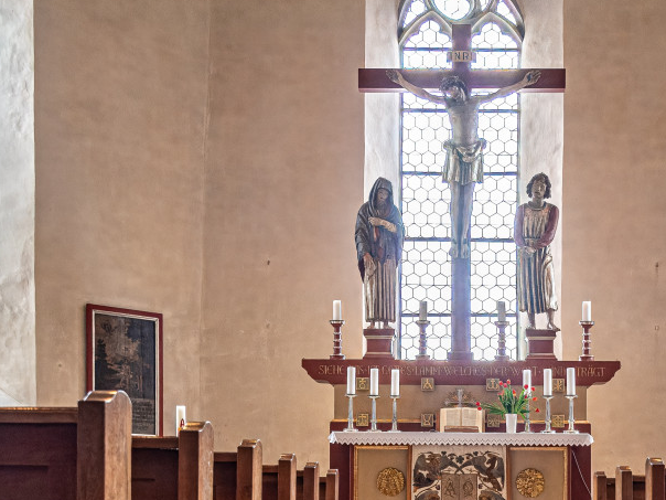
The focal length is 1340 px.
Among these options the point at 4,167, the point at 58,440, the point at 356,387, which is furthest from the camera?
the point at 4,167

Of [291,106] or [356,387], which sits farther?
[291,106]

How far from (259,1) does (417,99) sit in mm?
2001

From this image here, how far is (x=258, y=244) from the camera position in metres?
13.7

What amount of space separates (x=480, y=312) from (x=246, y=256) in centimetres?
255

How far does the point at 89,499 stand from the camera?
336 cm

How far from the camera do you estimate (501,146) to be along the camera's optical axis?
1459cm

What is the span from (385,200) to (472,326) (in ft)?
12.1

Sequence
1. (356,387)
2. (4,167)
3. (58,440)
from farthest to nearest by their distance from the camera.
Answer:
(4,167) > (356,387) > (58,440)

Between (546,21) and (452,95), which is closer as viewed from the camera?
(452,95)

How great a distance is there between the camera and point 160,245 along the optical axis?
13487 mm

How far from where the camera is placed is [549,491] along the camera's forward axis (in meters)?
9.26

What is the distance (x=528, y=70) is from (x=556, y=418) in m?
3.15

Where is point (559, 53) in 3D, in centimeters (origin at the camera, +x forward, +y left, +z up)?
(1384, -235, 205)

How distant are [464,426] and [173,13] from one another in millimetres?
6237

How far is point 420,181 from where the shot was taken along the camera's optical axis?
48.0 ft

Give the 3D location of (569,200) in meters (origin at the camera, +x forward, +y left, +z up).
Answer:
(13.54, -2.41, 0.51)

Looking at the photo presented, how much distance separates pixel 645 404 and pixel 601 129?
283 cm

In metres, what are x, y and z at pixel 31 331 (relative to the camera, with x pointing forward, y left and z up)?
(12.46, 2.68, -0.73)

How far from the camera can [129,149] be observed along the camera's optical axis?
13.3 metres

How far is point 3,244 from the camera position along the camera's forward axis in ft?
41.8

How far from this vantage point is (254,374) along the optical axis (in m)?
13.6

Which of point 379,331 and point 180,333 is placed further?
point 180,333
